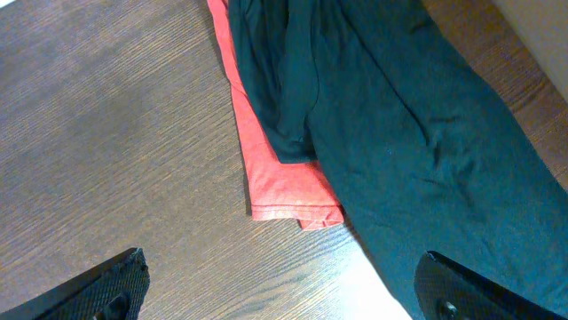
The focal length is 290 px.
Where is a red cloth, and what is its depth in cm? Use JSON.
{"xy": [290, 192], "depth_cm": 29.9}
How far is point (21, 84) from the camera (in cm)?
30.7
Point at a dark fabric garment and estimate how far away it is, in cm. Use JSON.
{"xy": [366, 89], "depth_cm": 29.0}
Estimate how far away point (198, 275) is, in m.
0.297
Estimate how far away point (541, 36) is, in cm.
32.9
